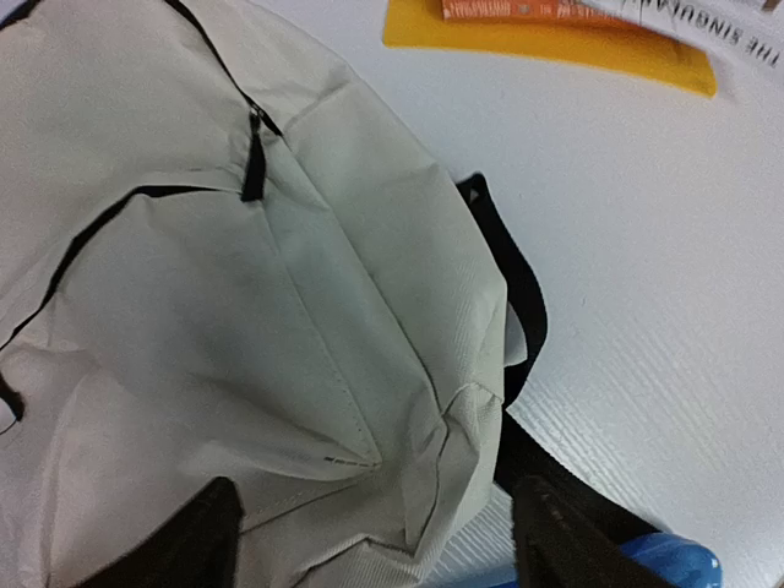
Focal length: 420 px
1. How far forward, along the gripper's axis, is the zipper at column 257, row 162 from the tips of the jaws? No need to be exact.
14 centimetres
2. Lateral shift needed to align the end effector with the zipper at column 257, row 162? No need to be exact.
Left: 6 centimetres
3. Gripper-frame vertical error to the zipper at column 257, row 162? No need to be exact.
Up: 6 centimetres
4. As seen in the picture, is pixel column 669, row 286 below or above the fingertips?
Above
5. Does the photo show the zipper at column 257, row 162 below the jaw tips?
No
